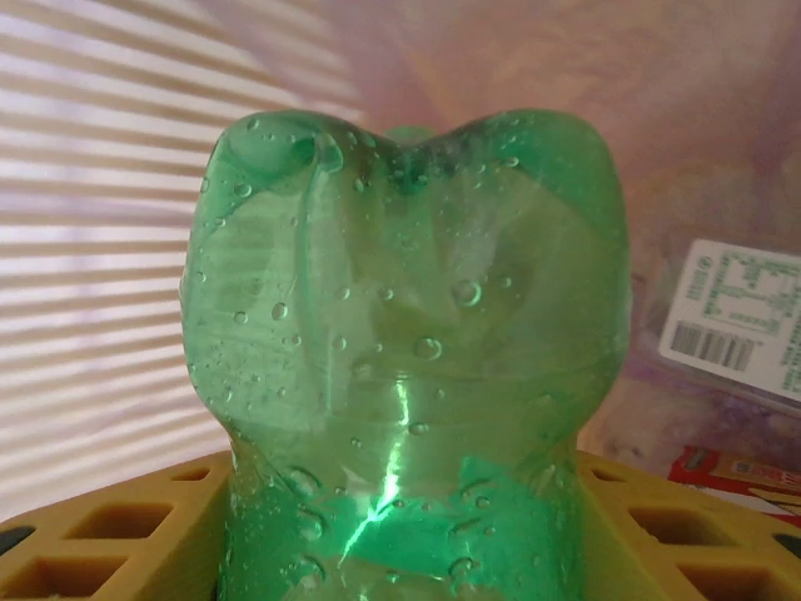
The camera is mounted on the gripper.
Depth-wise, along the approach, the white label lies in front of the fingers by 108 mm.
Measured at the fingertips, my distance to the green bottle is 36 mm.
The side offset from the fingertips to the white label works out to 136 mm right.
